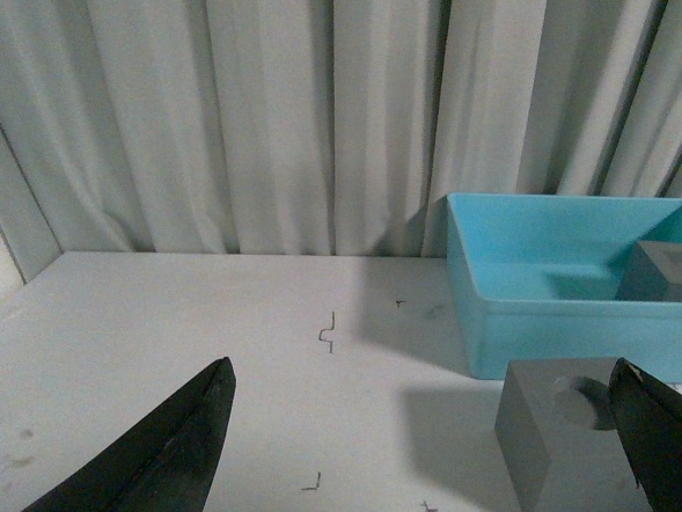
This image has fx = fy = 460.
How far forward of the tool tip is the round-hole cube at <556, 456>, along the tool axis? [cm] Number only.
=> 11.4
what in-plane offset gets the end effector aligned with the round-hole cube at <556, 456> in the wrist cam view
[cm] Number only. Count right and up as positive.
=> [10.9, -18.1]
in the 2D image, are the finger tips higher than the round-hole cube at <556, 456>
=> yes
